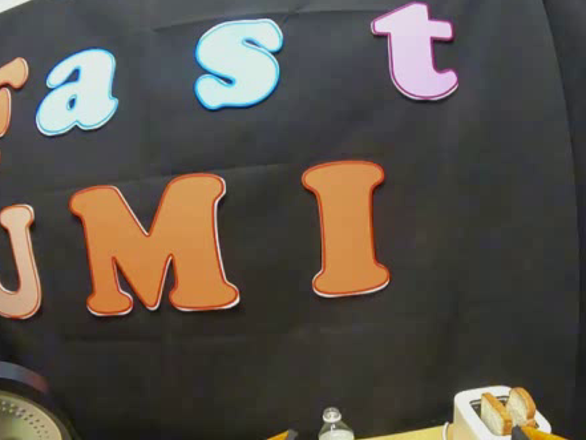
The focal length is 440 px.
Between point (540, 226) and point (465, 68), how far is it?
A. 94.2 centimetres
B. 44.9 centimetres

B

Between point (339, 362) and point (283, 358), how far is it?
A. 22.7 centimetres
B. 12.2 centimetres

B

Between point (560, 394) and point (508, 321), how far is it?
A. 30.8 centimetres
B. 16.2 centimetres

A

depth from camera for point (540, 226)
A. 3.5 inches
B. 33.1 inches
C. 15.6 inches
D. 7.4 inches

B

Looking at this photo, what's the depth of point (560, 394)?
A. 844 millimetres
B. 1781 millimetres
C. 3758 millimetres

A

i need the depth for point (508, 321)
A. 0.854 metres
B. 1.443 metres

A

